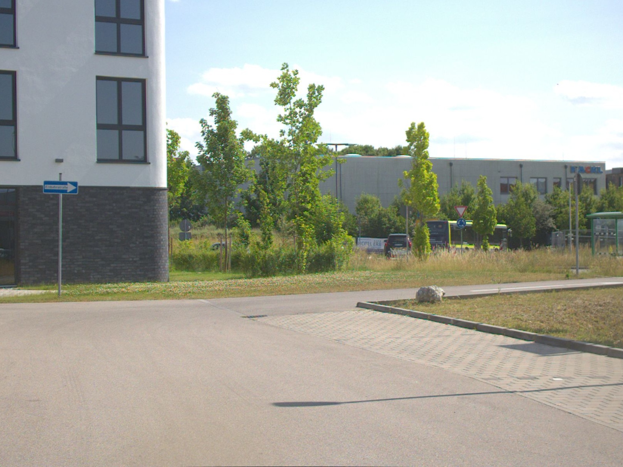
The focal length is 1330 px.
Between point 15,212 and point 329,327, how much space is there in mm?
18026

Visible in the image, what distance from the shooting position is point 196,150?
5626cm

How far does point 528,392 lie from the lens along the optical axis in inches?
526

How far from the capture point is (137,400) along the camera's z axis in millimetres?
12136

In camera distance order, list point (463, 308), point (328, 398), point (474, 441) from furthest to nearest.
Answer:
1. point (463, 308)
2. point (328, 398)
3. point (474, 441)

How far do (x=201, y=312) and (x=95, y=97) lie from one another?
14125 millimetres

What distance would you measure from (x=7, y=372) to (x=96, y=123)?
24916 millimetres

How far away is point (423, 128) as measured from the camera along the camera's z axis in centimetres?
5424

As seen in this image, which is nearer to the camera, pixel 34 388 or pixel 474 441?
pixel 474 441

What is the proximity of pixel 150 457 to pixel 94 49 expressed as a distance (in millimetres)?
31235

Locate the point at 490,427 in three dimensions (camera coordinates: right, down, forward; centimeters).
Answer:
(142, 154, 1067)

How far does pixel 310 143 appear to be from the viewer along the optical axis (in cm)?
4333

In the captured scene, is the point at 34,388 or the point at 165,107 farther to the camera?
the point at 165,107

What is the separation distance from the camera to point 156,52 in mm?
40178

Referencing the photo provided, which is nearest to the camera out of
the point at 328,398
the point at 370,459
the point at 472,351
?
the point at 370,459

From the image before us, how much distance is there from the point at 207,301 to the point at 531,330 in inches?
414

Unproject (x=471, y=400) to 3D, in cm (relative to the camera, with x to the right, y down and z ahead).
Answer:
(149, 154, 1243)

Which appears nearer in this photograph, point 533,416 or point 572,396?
point 533,416

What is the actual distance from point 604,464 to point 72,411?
15.2ft

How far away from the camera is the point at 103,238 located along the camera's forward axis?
3900 cm

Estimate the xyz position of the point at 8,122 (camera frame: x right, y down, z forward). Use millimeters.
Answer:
(-8580, -3143, 37620)

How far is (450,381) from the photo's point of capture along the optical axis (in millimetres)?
14164

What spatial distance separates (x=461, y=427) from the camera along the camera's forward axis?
10.7 m
